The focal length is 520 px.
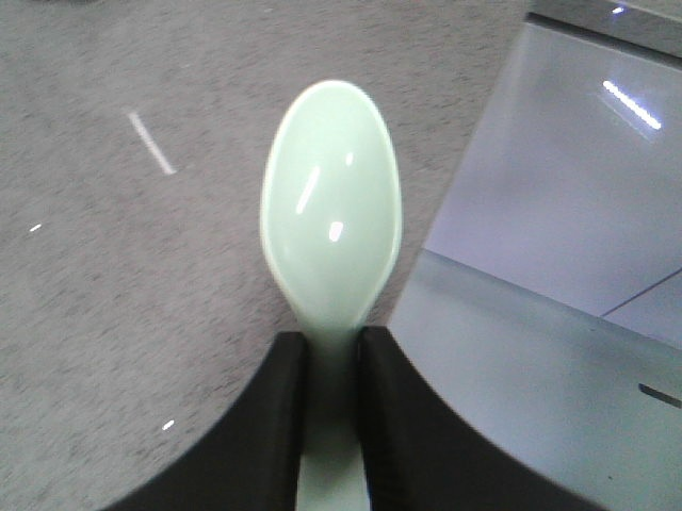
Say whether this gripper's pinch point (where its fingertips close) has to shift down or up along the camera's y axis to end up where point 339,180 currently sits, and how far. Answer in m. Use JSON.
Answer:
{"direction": "up", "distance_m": 0.041}

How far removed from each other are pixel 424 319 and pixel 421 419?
1.16 metres

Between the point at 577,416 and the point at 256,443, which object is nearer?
the point at 256,443

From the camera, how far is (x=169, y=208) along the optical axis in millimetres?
427

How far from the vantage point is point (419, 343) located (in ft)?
3.94

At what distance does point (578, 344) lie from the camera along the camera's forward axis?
118.4cm

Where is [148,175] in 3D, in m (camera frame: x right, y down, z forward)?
(-0.151, -0.048, 0.441)

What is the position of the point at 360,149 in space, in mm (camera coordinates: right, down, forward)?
(7, -18, 113)

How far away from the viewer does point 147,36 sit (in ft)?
1.68

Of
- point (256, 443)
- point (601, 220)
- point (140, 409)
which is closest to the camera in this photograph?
point (256, 443)

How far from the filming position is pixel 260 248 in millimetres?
409

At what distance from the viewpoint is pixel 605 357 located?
1171mm

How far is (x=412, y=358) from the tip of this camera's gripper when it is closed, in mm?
1105

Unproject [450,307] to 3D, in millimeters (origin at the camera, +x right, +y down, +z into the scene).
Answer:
(279, 173, 1225)

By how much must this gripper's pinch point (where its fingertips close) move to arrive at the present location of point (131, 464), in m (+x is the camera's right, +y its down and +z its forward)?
(-0.128, 0.120, 0.223)

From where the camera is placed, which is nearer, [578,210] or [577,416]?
[578,210]

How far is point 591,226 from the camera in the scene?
2.691ft

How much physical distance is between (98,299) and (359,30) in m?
0.34

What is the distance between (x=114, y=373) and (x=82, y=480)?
0.224 feet

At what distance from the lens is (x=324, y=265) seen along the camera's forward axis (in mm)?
112

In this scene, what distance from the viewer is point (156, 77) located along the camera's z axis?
1.602 feet

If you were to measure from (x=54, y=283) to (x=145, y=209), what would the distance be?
0.09 metres

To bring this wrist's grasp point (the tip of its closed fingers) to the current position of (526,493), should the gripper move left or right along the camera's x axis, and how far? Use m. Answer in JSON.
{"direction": "right", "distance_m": 0.023}

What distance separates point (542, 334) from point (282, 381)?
4.029 feet

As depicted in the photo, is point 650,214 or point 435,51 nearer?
point 435,51

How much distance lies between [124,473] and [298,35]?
396 mm

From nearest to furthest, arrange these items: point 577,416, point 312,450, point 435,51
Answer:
point 312,450 → point 435,51 → point 577,416
